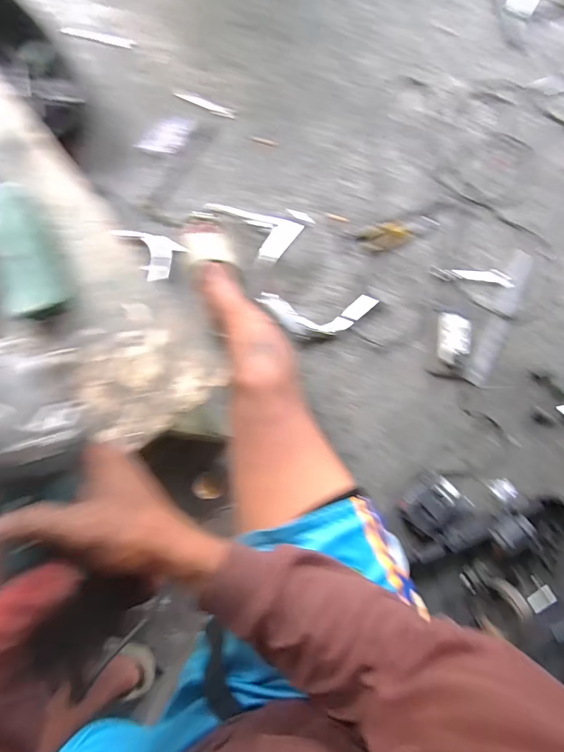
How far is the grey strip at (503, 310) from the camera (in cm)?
93.8
